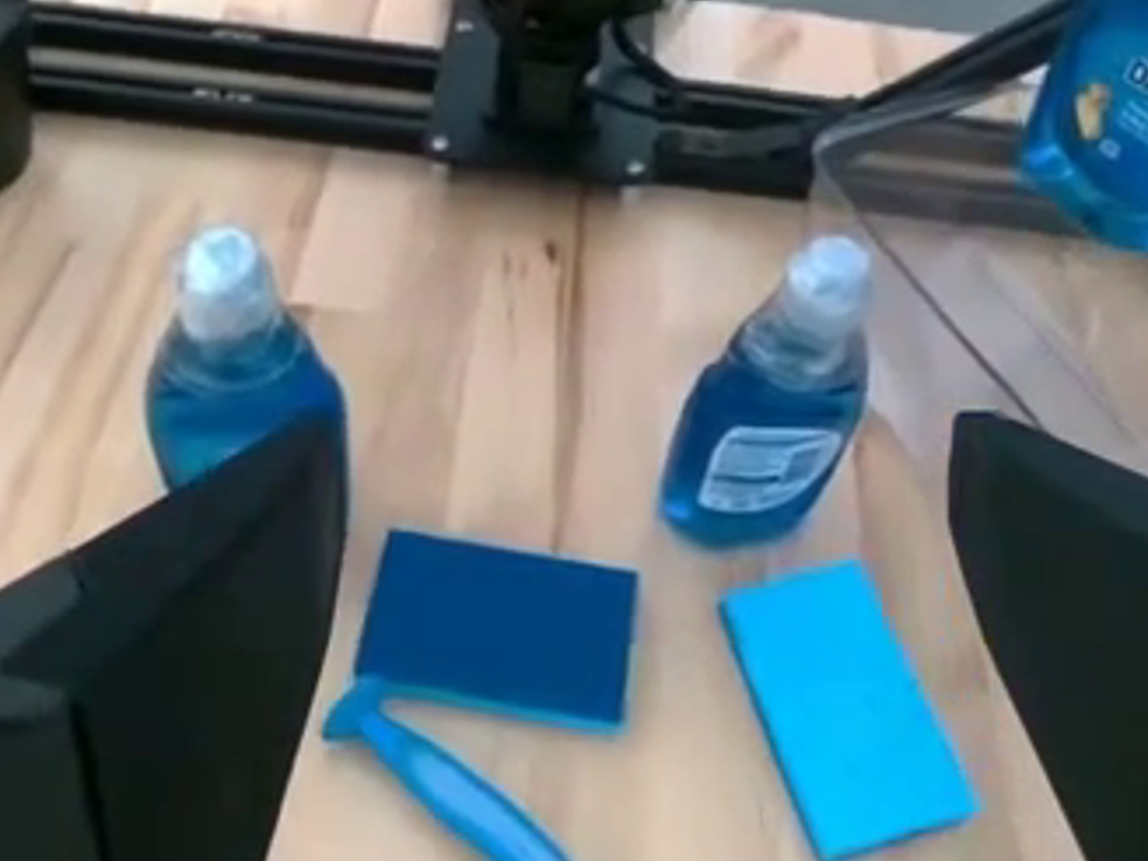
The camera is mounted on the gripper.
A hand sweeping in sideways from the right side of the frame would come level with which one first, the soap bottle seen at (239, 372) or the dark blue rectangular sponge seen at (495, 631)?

The dark blue rectangular sponge

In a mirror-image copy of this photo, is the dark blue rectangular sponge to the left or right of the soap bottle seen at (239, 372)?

Left

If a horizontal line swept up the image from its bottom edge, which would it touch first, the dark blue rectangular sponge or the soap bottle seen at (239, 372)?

The dark blue rectangular sponge

